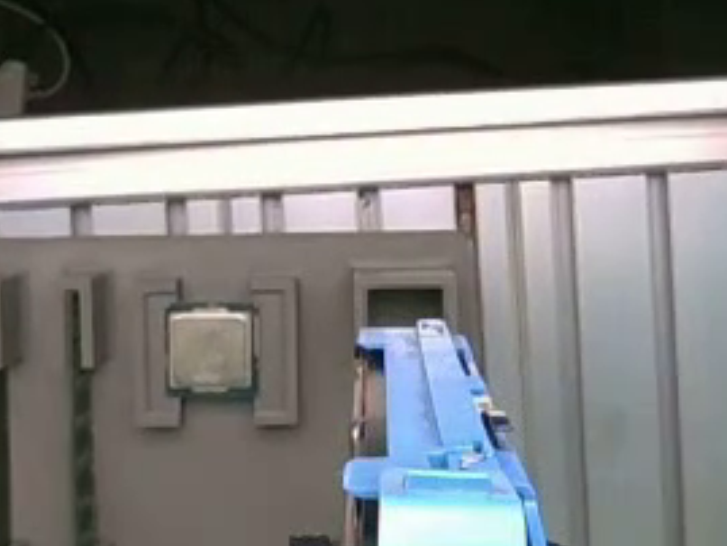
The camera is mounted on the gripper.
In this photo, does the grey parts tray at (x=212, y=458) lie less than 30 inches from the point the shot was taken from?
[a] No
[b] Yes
b
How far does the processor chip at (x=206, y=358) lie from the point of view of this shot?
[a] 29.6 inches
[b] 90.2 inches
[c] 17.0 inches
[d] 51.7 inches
c
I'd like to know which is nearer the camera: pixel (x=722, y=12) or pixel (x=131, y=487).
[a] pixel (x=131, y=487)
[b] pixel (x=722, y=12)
a
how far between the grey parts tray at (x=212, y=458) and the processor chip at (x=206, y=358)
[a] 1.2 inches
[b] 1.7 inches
b
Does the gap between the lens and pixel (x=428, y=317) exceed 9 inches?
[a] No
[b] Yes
b
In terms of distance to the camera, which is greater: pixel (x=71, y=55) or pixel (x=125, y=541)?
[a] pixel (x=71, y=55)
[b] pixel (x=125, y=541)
a
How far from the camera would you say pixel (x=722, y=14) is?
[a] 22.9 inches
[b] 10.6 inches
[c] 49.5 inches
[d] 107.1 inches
c
